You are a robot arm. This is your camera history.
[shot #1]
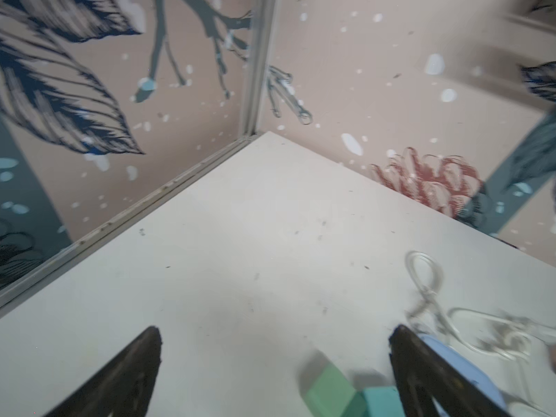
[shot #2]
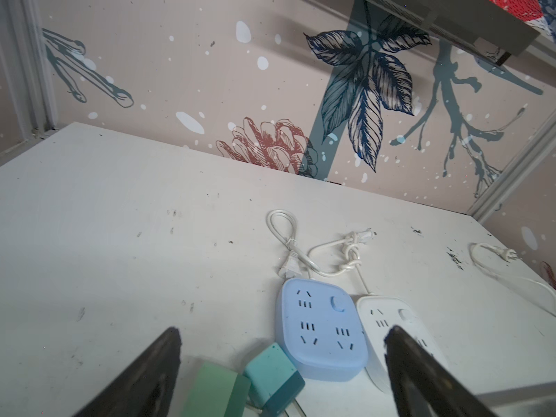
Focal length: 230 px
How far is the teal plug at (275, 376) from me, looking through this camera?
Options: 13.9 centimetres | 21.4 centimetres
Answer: 21.4 centimetres
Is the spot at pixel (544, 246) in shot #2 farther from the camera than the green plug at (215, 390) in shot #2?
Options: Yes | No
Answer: Yes
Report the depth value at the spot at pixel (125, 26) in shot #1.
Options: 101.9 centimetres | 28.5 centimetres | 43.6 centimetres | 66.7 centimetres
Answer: 28.5 centimetres
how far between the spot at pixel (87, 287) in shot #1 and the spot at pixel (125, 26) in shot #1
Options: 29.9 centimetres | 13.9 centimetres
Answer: 29.9 centimetres
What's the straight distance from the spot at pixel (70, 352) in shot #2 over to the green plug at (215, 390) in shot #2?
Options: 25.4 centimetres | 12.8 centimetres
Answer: 12.8 centimetres
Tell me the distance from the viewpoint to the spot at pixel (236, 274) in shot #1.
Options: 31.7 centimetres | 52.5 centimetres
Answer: 31.7 centimetres
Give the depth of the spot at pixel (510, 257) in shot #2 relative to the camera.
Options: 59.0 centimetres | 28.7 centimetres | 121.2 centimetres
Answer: 59.0 centimetres
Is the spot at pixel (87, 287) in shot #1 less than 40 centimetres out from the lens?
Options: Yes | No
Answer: Yes
